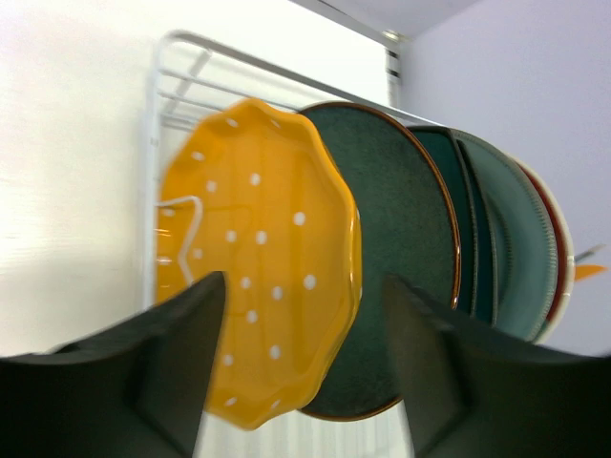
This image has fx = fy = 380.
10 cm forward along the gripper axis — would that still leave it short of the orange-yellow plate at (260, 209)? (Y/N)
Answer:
N
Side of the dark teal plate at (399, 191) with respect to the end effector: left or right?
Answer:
right
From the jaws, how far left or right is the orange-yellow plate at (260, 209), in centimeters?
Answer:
left: 2.6 cm
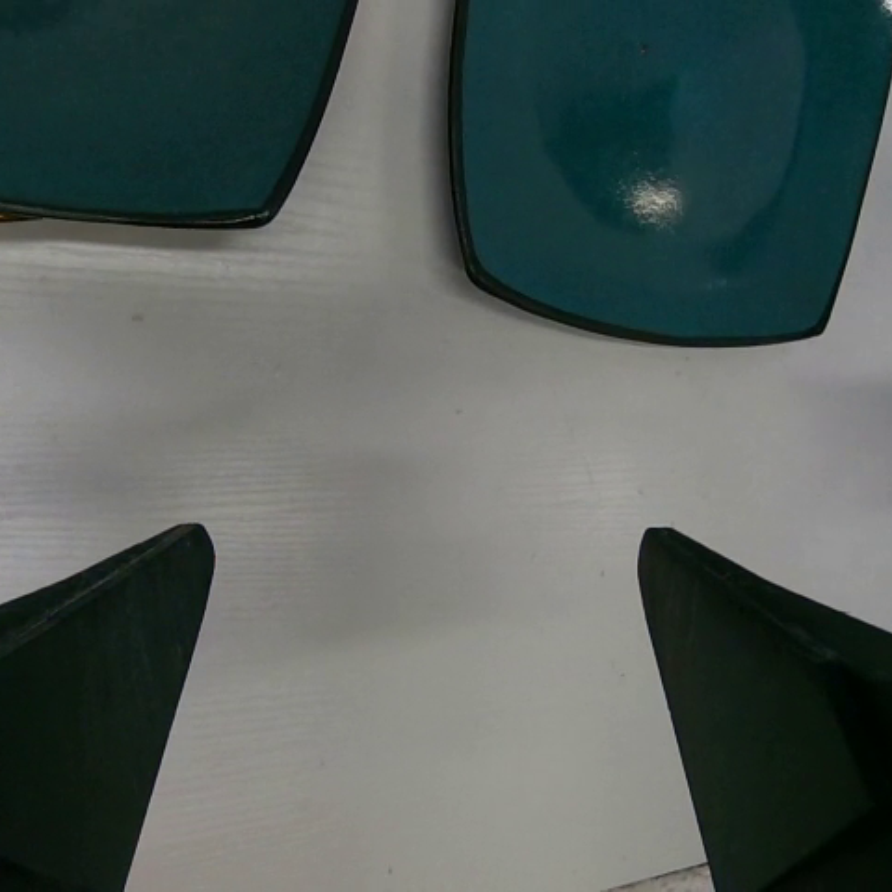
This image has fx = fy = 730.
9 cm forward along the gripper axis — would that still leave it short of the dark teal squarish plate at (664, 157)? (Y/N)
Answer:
Y
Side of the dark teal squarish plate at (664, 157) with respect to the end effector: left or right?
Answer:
right
